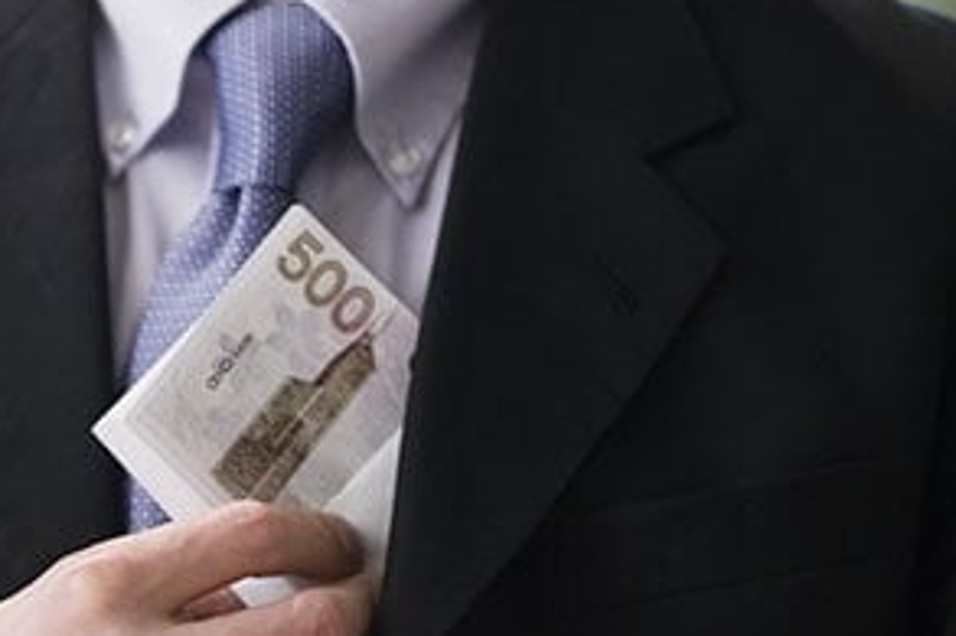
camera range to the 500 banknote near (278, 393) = 58.6 in
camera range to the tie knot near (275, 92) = 62.1 in
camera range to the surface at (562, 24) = 63.1 in
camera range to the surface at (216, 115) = 62.8 in
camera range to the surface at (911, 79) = 62.7 in
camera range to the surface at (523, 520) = 59.2 in
